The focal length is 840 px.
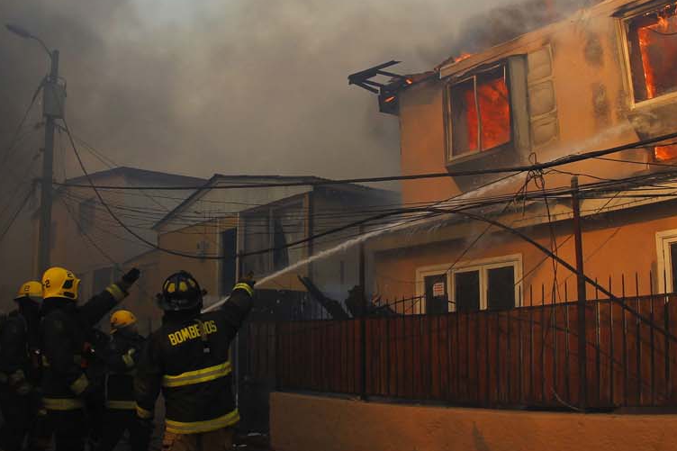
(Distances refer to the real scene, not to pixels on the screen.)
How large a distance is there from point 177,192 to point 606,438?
2725cm

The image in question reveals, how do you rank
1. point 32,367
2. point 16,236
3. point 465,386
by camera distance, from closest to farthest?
point 32,367 → point 465,386 → point 16,236

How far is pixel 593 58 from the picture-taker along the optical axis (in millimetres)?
14402

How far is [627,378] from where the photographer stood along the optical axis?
7397 mm

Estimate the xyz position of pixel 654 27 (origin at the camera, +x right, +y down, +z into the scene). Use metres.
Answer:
(5.14, -3.23, 13.43)

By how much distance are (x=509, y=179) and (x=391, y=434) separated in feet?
23.5

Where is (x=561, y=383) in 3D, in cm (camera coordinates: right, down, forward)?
(207, 146, 784)

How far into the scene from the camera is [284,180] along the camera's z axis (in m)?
22.0

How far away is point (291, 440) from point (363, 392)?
125 cm

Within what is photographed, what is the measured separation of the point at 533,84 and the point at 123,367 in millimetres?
9871

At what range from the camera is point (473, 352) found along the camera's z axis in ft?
28.3

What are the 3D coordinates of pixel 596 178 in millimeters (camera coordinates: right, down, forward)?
(4254, -776, 13743)

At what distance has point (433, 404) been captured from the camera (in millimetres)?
9108

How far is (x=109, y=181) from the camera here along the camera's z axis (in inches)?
1312

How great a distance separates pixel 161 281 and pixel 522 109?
14.2 meters

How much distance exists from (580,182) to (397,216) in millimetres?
3848

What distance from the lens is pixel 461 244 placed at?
1514 cm

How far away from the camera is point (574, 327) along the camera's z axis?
25.8ft

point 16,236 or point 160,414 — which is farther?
point 16,236

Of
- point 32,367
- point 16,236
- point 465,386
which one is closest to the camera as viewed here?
point 32,367

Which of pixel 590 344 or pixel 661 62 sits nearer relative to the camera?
pixel 590 344

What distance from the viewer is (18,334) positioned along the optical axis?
7.38 metres

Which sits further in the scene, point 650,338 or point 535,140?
point 535,140
